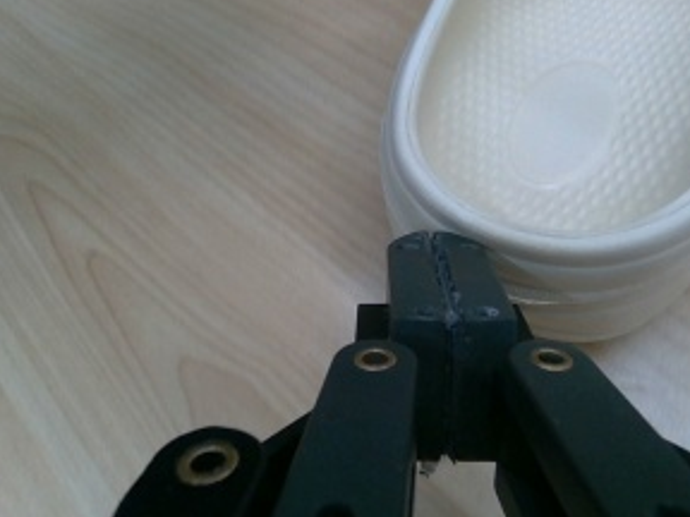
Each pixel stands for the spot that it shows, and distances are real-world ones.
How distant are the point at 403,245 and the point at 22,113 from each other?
208 mm

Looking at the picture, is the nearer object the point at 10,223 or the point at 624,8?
the point at 624,8

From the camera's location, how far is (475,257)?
9.6cm

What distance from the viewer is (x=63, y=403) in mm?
170

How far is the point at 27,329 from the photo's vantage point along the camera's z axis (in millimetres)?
186

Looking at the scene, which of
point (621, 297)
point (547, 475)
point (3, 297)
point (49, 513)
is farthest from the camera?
point (3, 297)

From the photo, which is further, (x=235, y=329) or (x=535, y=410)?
(x=235, y=329)

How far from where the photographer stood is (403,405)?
64 mm

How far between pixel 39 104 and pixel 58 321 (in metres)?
0.111

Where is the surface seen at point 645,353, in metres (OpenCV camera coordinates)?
(0.081, 0.025, 0.133)

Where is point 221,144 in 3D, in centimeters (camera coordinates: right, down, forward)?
(-4.6, -4.4, 20.2)

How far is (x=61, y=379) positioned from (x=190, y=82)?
12.5 cm

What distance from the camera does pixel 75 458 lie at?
0.161 metres

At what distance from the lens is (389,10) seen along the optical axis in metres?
0.214

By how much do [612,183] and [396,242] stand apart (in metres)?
0.051

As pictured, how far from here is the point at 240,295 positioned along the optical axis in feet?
0.563

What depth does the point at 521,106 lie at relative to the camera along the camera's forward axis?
13.8 cm

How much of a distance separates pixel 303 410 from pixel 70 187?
13.3 cm

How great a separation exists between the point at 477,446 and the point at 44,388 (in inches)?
5.89

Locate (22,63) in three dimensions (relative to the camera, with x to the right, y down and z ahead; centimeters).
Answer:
(-15.0, -9.2, 25.4)

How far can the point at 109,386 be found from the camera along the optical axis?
0.168 m

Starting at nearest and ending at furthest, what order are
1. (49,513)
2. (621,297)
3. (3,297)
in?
(621,297), (49,513), (3,297)

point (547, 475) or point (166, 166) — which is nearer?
point (547, 475)
